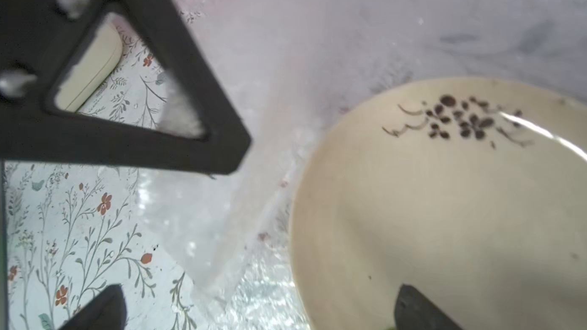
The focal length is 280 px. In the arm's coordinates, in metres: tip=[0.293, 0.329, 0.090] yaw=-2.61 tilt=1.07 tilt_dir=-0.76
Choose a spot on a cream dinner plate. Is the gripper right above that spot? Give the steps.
Cream dinner plate: at (476, 190)
Spot straight below the gripper: (322, 311)
Offset right in the picture ≈ 0.085 m
Offset up in the picture ≈ 0.051 m
Picture right, in the arm's axes = (cos(yaw), sin(yaw)) = (cos(-2.61), sin(-2.61)) = (-0.862, -0.507)
Picture up, in the arm's axes = (-sin(yaw), cos(yaw)) = (0.507, -0.862)
Move = offset right * picture right + offset up * picture up = 0.085 * (-0.862, -0.507) + 0.051 * (0.507, -0.862) = (-0.047, -0.087) m
New position = tip + move = (0.293, 0.329) + (-0.047, -0.087) = (0.246, 0.242) m
Length of the move = sqrt((-0.047)^2 + (-0.087)^2) = 0.099 m
Lined up (within 0.02 m)? 0.099 >= 0.02, so no
